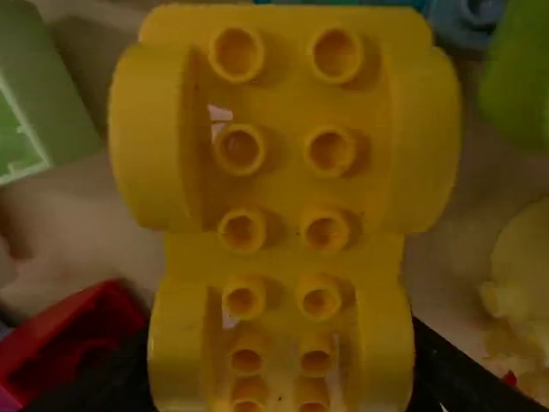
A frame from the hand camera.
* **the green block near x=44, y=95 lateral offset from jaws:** 0.047 meters left
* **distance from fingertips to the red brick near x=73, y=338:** 0.057 meters
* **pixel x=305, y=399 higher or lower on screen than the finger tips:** lower
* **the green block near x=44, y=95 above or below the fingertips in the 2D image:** above
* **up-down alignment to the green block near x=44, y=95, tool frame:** 0.064 meters up
